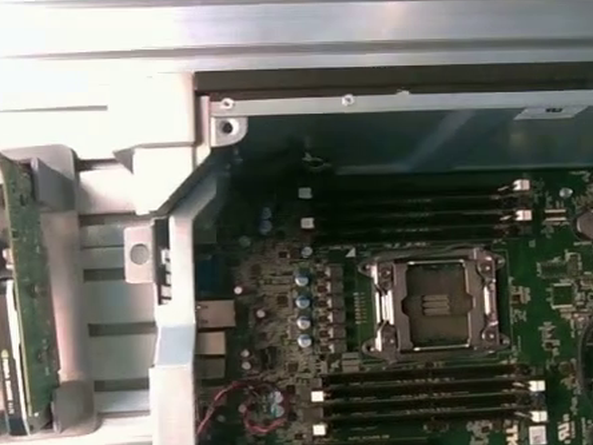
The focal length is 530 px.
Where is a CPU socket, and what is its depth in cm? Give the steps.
Pixel: (436, 294)
Edge pixels: (376, 307), (496, 301)
Span in the image = sqrt((496 - 376)^2 + (307 - 301)^2) = 120 px
Actual span ≈ 8.4 cm
Depth = focal length * actual span / span in the image = 530 * 8.4 / 120 = 37.1 cm
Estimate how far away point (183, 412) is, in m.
0.209
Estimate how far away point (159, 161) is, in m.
0.215
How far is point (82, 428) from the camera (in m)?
0.366
